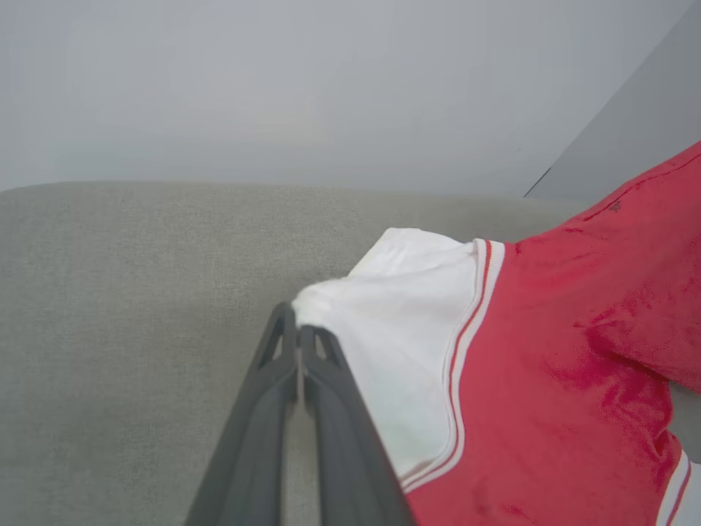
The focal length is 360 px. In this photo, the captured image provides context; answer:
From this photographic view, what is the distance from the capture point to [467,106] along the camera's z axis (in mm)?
626

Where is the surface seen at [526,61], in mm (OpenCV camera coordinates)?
(270, -311, 573)

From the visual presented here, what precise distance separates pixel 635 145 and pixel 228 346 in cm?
89.9

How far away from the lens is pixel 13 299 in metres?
0.249

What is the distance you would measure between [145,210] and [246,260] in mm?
113

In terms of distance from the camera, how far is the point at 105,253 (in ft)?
0.951

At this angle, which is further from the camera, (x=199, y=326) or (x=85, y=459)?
(x=199, y=326)

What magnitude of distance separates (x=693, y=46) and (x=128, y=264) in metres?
0.887

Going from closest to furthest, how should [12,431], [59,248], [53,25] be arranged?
[12,431], [59,248], [53,25]

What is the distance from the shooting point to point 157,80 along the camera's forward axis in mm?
494

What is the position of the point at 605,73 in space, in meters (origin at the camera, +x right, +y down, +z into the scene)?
(0.418, -0.311, 0.618)

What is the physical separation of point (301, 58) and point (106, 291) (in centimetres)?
41.7

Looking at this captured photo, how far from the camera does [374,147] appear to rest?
672 millimetres

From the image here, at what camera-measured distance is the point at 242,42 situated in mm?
471

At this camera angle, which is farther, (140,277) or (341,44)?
(341,44)

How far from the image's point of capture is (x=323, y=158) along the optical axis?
2.218 feet

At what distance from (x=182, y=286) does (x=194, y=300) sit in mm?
18

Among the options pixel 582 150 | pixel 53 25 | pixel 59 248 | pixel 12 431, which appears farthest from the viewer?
pixel 582 150

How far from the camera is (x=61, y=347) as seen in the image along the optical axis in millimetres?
240

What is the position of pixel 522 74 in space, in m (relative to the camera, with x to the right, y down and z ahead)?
(0.272, -0.300, 0.592)

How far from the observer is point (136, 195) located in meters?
0.333

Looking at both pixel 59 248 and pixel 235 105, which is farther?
pixel 235 105

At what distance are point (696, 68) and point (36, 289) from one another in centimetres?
99.0
